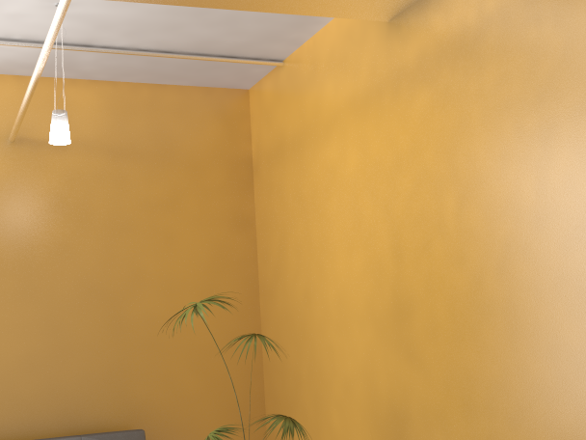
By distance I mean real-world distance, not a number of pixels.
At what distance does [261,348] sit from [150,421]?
1.44 m

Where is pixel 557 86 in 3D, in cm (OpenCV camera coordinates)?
(161, -81, 512)

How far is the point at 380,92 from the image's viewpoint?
7.18 m

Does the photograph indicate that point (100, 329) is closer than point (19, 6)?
No

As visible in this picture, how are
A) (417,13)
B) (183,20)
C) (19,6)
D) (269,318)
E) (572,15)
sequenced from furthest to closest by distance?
(269,318) → (183,20) → (19,6) → (417,13) → (572,15)

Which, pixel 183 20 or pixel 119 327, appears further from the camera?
pixel 119 327

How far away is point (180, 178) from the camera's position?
9.70 metres

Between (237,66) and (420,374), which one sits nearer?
(420,374)

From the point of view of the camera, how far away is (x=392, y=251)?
7.01 m

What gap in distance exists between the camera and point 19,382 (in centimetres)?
875

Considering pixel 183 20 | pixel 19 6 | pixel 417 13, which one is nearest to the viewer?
pixel 417 13

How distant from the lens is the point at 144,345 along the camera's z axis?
9.27 meters

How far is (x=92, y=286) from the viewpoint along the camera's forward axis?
9154 millimetres

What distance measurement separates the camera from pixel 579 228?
16.3ft

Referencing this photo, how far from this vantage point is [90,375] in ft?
29.6

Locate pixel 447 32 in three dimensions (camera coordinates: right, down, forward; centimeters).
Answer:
(114, -138, 621)

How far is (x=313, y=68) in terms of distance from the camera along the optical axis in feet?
27.7

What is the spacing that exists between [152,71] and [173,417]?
372 cm

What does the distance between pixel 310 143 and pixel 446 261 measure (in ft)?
8.71

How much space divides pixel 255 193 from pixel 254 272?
91 cm

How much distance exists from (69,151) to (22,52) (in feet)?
4.10

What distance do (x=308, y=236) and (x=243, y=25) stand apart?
2174 mm

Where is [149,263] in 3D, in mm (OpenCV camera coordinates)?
(-1559, 472, 9422)
